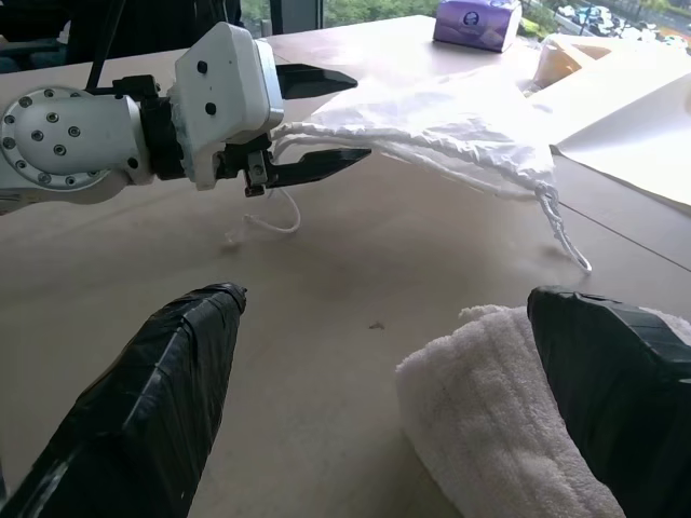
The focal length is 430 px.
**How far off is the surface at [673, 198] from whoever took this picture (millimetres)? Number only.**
365

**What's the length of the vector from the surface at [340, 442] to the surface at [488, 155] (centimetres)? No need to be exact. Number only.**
19

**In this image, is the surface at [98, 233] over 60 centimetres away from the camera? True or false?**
false

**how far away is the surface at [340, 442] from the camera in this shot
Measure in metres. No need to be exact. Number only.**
0.18

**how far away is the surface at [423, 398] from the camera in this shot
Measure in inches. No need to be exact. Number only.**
7

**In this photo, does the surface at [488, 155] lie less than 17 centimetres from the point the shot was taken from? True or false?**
false

